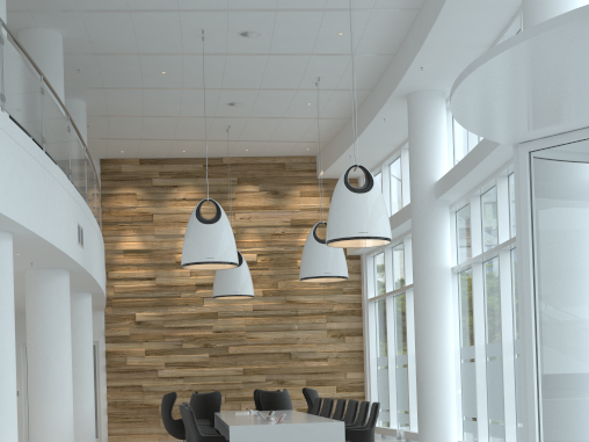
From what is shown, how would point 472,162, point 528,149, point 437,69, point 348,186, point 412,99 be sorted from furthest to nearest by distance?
point 412,99, point 437,69, point 472,162, point 348,186, point 528,149

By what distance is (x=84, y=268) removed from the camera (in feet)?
51.5

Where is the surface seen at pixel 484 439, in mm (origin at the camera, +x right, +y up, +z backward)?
(3071, -3505, -16300)

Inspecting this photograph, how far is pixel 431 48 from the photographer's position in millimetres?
15700

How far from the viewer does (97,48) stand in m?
17.0

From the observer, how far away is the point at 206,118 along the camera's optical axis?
2152 centimetres

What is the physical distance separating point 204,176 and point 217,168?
36 cm

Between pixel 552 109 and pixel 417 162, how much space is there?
410 inches

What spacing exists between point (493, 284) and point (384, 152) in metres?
6.97

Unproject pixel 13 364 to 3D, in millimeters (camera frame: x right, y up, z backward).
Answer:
(-3210, -1634, -11659)

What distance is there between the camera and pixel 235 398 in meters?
24.1

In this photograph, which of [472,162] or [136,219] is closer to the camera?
[472,162]

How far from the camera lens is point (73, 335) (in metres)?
19.0

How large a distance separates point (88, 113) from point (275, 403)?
6.79 meters

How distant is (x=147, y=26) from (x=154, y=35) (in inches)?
16.7

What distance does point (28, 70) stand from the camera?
12.5 metres

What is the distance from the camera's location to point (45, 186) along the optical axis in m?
12.8

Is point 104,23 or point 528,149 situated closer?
point 528,149

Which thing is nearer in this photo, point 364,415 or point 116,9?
point 364,415

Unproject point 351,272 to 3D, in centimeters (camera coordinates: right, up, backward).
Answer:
(138, -123, -2482)

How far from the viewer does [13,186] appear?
36.8 feet

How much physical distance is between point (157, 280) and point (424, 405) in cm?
929

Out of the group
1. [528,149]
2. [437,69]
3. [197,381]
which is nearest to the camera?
[528,149]
